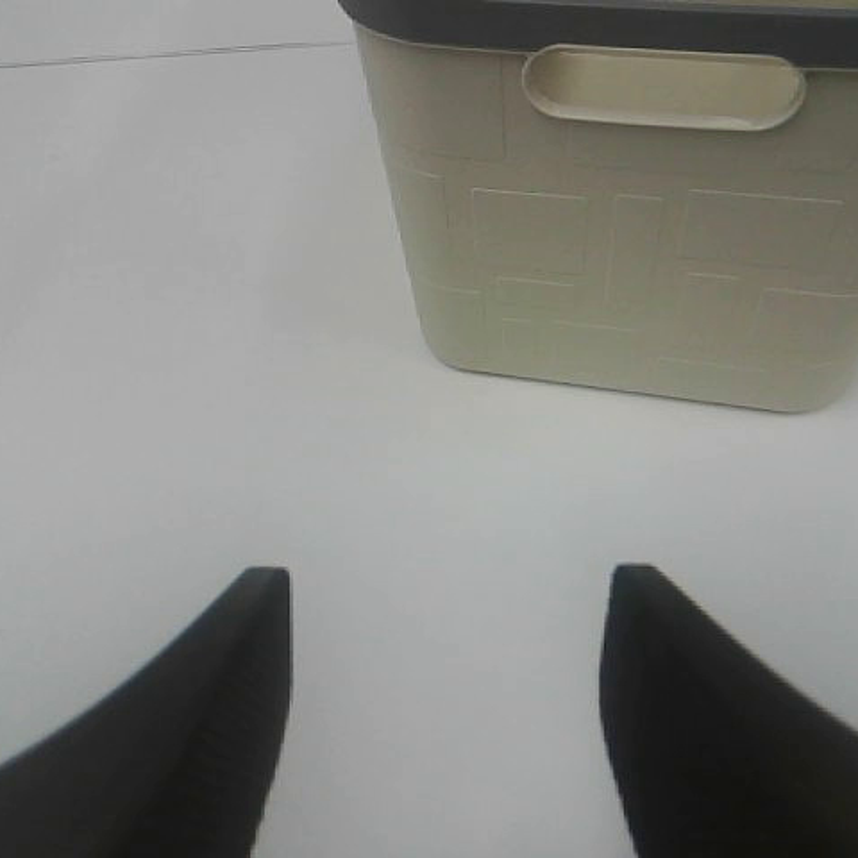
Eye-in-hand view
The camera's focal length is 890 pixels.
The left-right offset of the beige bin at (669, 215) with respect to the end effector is 93 mm to the right.
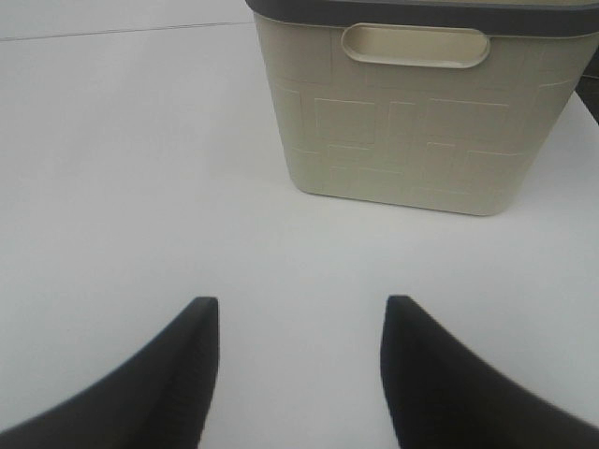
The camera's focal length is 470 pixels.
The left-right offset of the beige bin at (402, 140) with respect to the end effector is 90 mm to the right.
